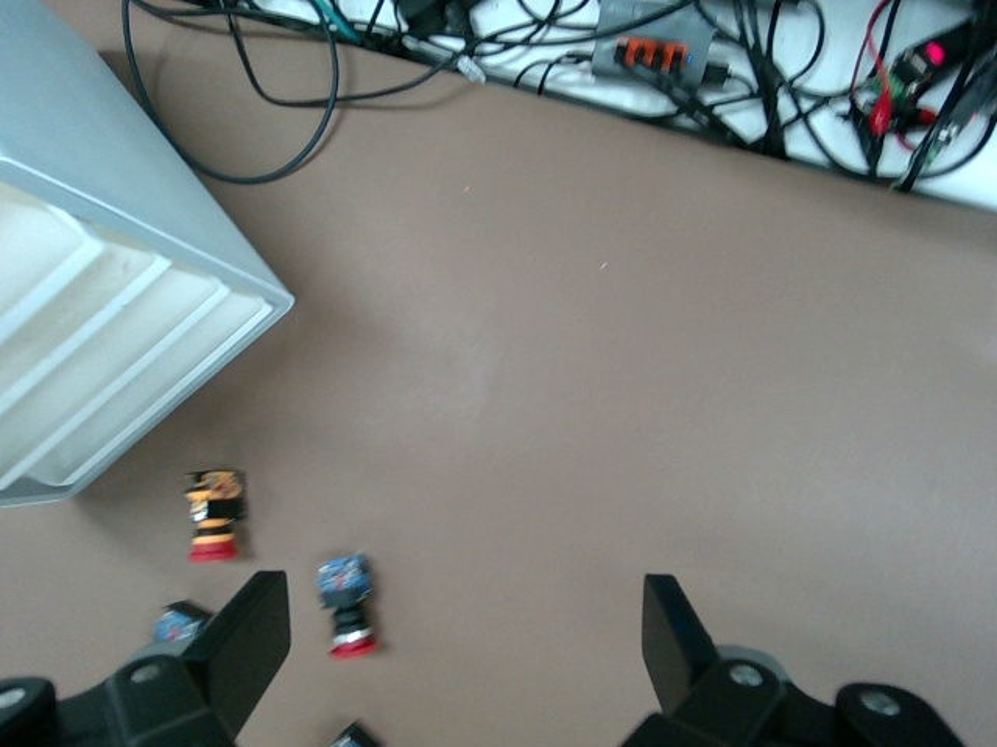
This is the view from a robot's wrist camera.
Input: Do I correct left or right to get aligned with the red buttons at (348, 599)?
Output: Left, no doubt.
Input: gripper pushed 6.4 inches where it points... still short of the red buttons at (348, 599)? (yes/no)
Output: yes
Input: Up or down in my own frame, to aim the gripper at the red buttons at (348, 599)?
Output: Go down.
